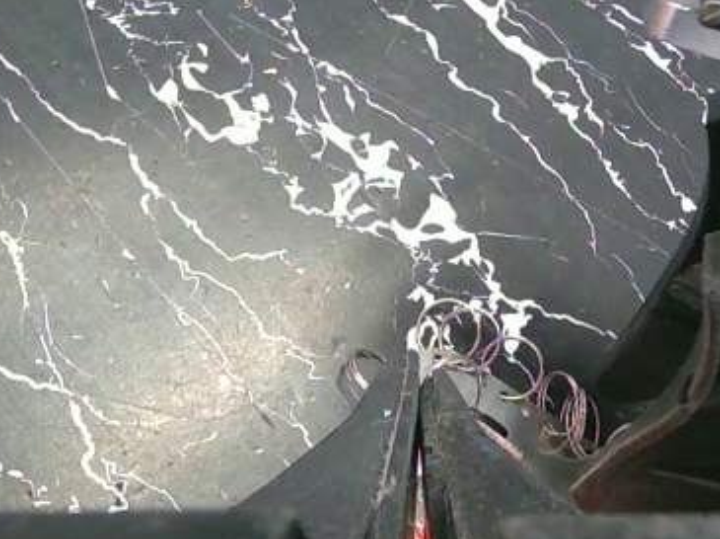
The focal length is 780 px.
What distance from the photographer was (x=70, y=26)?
294mm

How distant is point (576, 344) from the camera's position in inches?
11.83

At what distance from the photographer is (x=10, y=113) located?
27.7 cm

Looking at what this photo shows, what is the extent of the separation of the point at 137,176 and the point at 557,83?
0.611 ft

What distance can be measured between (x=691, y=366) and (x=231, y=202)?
16.8 cm

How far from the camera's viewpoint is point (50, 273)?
26.1 cm

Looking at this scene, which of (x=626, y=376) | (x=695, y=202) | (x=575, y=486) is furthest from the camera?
(x=695, y=202)

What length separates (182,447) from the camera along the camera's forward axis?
0.826 feet

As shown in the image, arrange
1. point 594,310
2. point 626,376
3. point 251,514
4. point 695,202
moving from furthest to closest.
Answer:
1. point 695,202
2. point 594,310
3. point 626,376
4. point 251,514

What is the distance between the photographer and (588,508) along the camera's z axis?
246 mm

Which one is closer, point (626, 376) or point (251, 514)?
point (251, 514)

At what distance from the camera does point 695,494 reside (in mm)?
218

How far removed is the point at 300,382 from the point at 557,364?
10.0 cm

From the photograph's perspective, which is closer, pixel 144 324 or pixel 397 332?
pixel 144 324

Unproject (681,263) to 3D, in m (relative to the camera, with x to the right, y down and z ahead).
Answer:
(0.105, -0.002, 0.244)

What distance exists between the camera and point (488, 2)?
0.351 metres

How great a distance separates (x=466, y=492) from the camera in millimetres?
83

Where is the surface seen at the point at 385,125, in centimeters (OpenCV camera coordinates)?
(1.1, -5.8, 31.4)

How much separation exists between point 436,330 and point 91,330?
119 millimetres

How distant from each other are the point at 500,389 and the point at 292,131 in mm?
126

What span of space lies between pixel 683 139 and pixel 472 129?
10.9cm

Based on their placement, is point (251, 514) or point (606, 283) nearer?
point (251, 514)

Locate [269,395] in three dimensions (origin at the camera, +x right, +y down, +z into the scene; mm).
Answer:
(-30, 43, 264)
